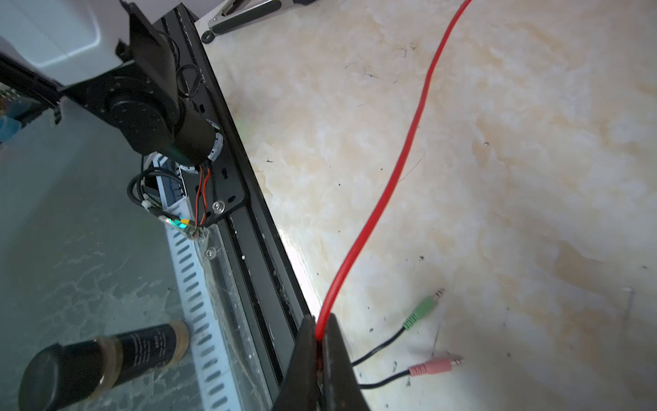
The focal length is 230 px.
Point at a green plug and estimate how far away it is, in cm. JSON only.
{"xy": [427, 304], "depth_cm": 20.5}
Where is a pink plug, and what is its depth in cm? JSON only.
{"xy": [436, 365], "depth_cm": 19.1}
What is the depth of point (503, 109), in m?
0.235
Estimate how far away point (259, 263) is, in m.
0.254
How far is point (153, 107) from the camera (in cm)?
19.0
